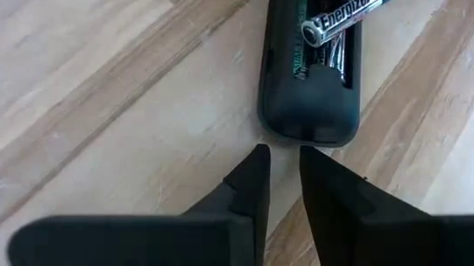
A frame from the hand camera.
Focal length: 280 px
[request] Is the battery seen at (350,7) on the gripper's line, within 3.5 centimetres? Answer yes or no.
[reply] No.
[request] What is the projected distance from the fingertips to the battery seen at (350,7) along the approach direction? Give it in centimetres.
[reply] Roughly 1.6 centimetres.
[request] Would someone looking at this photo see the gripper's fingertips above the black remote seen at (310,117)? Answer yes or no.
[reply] No.
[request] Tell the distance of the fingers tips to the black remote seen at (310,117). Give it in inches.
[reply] My estimate: 0.8 inches.
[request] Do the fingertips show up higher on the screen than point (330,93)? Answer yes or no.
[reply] No.
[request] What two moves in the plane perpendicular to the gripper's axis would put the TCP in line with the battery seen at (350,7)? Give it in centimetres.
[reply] Move the gripper 2.4 centimetres to the right and 5.6 centimetres up.
